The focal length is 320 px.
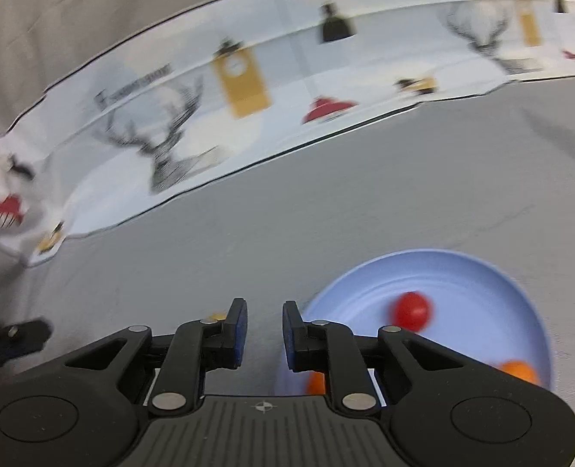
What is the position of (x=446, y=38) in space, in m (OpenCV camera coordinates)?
(0.293, -0.348, 0.451)

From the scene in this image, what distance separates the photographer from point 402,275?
24.9 cm

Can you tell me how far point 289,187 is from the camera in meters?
0.364

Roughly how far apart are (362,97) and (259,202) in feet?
0.768

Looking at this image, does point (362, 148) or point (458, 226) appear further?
point (362, 148)

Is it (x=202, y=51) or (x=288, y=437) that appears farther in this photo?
(x=202, y=51)

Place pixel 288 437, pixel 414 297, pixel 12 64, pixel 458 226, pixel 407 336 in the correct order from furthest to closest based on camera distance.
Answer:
pixel 12 64
pixel 458 226
pixel 414 297
pixel 407 336
pixel 288 437

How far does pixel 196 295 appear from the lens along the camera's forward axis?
30.4 centimetres

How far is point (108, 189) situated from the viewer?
0.461 metres

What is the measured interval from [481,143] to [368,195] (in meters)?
0.165

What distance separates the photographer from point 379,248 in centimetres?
28.6

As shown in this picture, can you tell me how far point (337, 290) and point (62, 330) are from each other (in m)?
0.319

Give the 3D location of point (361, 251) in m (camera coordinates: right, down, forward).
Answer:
(0.067, 0.016, 0.289)

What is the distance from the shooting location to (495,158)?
309 mm

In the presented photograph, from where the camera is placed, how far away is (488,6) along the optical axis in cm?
41.1

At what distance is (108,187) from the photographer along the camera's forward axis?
0.464m

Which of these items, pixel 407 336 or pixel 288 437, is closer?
pixel 288 437

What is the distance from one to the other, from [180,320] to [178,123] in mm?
333

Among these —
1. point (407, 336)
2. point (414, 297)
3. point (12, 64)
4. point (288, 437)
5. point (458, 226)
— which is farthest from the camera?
point (12, 64)

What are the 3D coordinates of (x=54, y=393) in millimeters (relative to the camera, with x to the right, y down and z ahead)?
(-48, 34, 48)

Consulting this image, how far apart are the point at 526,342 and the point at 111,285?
1.362 ft

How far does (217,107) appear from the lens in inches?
18.82

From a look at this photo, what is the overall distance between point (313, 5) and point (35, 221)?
0.582m
